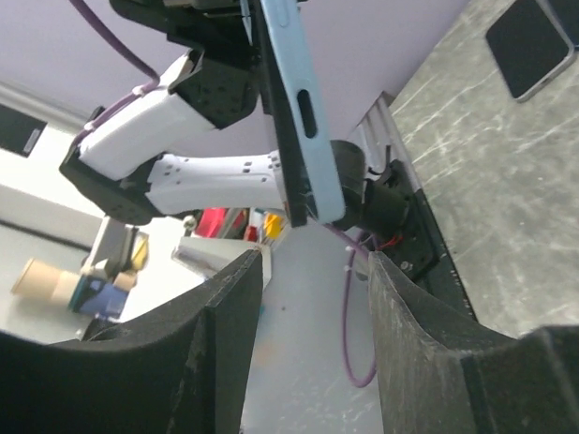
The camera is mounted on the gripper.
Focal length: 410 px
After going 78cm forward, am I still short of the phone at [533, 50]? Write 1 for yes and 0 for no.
0
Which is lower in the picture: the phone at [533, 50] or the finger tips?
The finger tips.
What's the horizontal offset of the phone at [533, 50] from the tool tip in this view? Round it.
Right: 22cm.
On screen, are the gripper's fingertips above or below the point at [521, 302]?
Above.
